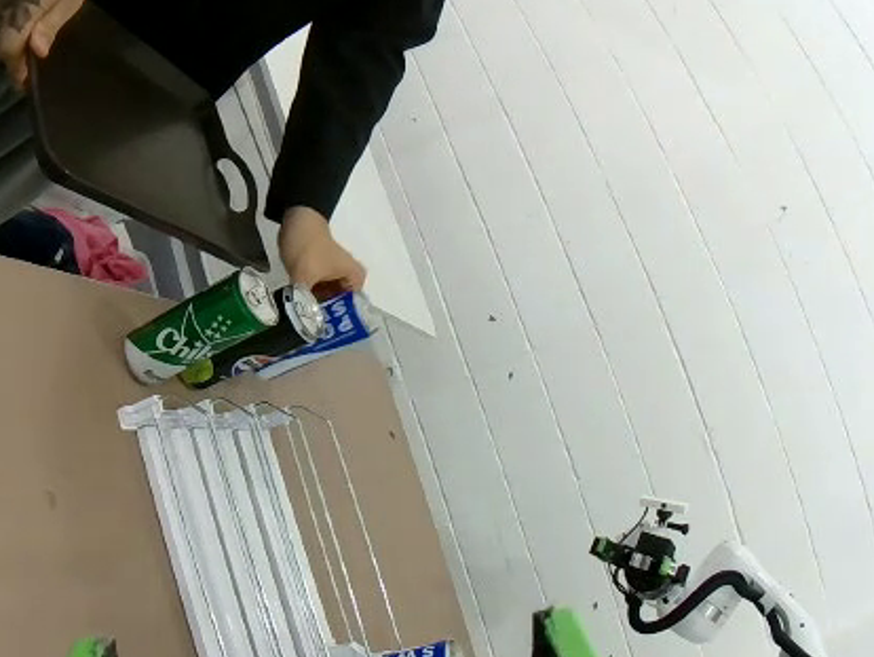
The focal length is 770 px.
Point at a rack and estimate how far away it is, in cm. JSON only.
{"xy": [252, 486], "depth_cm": 72.8}
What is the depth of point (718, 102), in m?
1.959
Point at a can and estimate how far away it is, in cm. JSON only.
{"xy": [237, 307], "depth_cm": 58.1}
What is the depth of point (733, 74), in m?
1.945
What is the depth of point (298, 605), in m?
0.730
